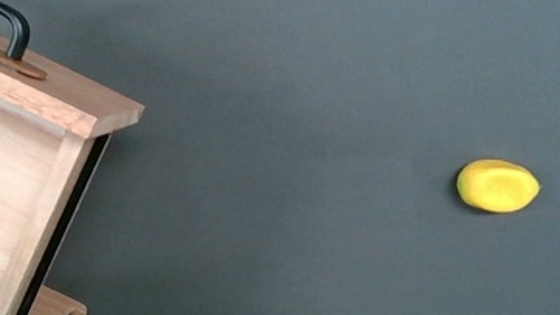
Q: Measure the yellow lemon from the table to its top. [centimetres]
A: Approximately 5.6 cm
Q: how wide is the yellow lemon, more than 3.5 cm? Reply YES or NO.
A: YES
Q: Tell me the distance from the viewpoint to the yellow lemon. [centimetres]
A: Approximately 61.7 cm
